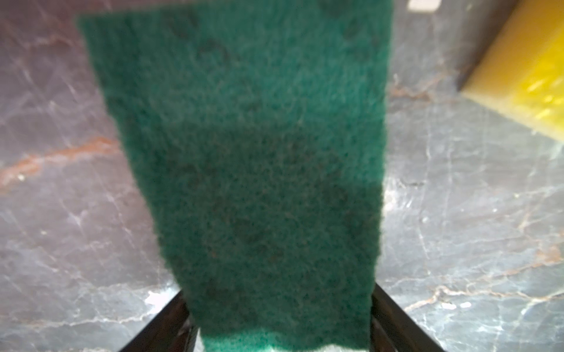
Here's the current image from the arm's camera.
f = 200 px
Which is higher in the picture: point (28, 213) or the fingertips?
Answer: point (28, 213)
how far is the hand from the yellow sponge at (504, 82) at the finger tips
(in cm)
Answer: approximately 10.4 centimeters
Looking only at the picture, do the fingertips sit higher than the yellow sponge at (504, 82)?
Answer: no
